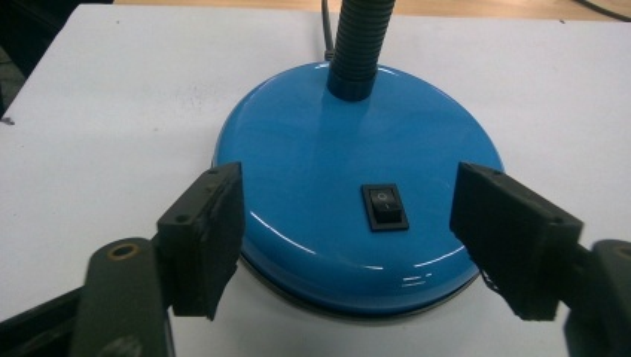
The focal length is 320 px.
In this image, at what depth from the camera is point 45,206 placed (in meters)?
0.144

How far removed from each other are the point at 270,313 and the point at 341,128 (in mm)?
87

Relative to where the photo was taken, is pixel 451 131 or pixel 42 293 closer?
pixel 42 293

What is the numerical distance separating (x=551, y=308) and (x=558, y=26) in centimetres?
32.6

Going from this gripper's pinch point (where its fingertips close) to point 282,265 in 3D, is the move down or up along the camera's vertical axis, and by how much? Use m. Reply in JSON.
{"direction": "down", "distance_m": 0.031}

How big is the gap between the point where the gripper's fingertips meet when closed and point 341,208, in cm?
2.0

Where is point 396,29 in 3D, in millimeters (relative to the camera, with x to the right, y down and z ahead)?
(66, -123, 264)

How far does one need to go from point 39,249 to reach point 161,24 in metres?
0.179

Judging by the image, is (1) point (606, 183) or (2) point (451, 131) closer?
(2) point (451, 131)

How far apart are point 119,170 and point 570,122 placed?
0.275 meters

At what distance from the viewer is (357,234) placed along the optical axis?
0.406 ft

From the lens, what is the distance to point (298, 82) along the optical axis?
0.565ft

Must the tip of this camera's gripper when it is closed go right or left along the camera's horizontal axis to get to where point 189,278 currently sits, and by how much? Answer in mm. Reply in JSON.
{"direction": "left", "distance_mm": 35}

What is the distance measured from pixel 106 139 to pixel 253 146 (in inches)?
3.45

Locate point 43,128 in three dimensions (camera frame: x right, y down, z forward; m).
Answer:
(-0.145, -0.027, 0.171)

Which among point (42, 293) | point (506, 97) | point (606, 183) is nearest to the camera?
point (42, 293)

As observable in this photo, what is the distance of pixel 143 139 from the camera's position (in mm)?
172

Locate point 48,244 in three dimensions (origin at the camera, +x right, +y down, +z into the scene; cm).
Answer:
(-11.2, 2.8, 13.4)

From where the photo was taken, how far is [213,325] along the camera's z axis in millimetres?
122

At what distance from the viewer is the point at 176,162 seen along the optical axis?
0.165 m

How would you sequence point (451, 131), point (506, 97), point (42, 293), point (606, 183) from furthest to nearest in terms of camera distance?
point (506, 97) → point (606, 183) → point (451, 131) → point (42, 293)

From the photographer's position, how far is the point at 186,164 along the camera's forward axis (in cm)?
16.5

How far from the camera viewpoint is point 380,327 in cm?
12.6

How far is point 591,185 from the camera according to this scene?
18.2 cm

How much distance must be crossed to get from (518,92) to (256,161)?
7.83 inches

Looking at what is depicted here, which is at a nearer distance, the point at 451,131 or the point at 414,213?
the point at 414,213

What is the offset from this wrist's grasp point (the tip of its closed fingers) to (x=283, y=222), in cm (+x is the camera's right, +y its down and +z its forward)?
(-2.2, 1.5, 1.3)
